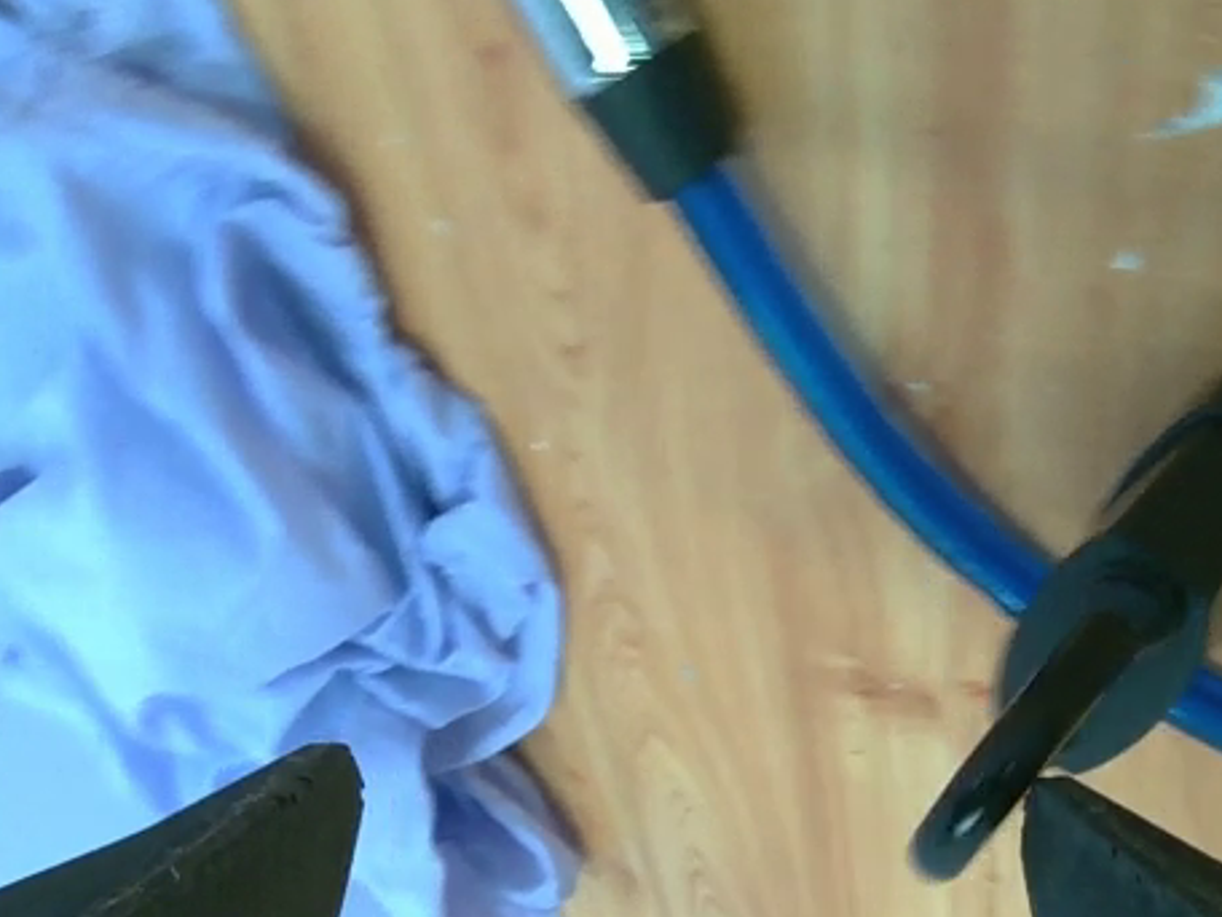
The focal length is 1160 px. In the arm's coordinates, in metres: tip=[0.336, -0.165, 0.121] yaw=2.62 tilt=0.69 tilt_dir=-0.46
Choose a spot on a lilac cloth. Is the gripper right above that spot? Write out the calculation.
Lilac cloth: pixel (258, 567)
Spot straight below the gripper: (1082, 376)
Offset right in the picture: about -0.185 m
Offset up in the picture: about -0.121 m
Picture right, in the arm's axes = (cos(yaw), sin(yaw)) = (cos(2.62), sin(2.62)) = (-0.867, 0.498)
Picture up, in the arm's axes = (-sin(yaw), cos(yaw)) = (-0.498, -0.867)
Move = offset right * picture right + offset up * picture up = -0.185 * (-0.867, 0.498) + (-0.121) * (-0.498, -0.867) = (0.221, 0.013) m
Target = tip + move = (0.336, -0.165) + (0.221, 0.013) = (0.557, -0.152) m
Length of the move = sqrt(0.221^2 + 0.013^2) = 0.221 m
Lined up (within 0.02 m)? 0.221 >= 0.02, so no
